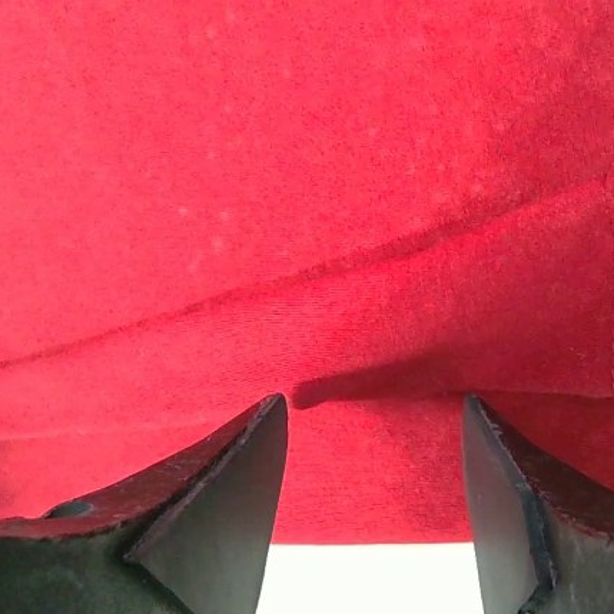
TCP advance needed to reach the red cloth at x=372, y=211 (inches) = 1.5
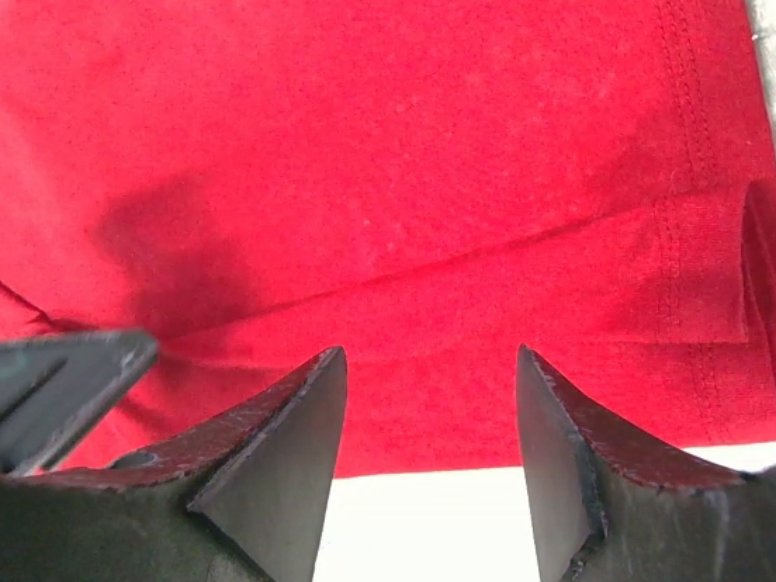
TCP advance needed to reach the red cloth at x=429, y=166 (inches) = 4.0
